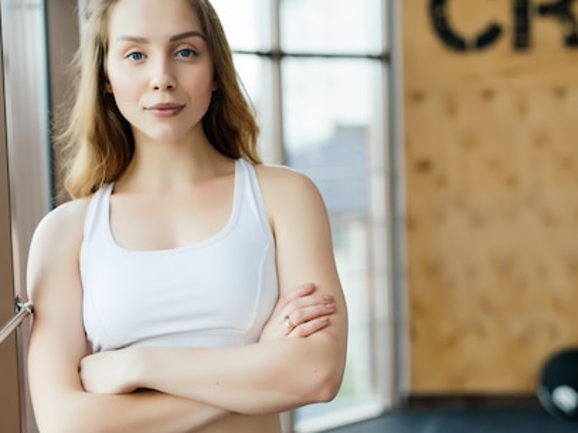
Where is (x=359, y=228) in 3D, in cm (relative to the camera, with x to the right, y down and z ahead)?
(36, 6, 510)

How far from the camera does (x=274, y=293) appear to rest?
5.00 feet

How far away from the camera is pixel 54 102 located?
2.89 metres

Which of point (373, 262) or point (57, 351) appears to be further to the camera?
point (373, 262)

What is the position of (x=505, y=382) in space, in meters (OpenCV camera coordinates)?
(1.12, 0.87, 5.15)

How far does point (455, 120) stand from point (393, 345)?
121 centimetres

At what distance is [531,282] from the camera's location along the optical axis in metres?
5.10

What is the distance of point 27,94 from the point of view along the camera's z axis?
2.72m

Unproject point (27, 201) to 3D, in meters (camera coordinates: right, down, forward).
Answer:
(-0.71, -0.04, 2.75)

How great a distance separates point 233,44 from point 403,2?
102 centimetres

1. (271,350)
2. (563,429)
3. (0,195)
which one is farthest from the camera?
(563,429)

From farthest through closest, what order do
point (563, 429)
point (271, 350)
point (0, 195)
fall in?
point (563, 429)
point (0, 195)
point (271, 350)

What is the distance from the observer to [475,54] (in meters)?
5.05

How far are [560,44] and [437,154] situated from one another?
2.74ft

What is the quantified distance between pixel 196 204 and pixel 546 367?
12.5 ft

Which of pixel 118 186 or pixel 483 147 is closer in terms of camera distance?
pixel 118 186

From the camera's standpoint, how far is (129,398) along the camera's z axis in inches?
57.7

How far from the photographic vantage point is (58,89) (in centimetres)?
289

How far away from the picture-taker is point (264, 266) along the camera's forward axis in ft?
4.95

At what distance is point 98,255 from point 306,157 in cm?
341

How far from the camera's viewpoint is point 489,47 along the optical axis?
5045 mm

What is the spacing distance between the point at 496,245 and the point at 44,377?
3874mm

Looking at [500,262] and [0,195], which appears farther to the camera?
[500,262]
